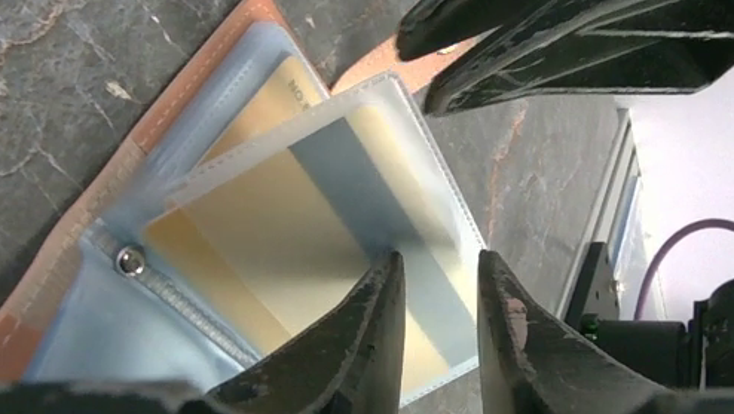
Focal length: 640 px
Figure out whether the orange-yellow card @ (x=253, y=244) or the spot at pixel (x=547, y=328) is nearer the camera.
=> The spot at pixel (x=547, y=328) is closer to the camera.
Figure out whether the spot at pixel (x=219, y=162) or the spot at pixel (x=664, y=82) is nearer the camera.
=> The spot at pixel (x=219, y=162) is closer to the camera.
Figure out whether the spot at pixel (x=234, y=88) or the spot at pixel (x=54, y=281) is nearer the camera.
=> The spot at pixel (x=54, y=281) is closer to the camera.
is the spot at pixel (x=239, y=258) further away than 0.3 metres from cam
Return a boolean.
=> False
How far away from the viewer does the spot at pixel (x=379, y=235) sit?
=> Its depth is about 0.147 metres.
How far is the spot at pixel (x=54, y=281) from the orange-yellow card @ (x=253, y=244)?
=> I'd say 0.038 metres.
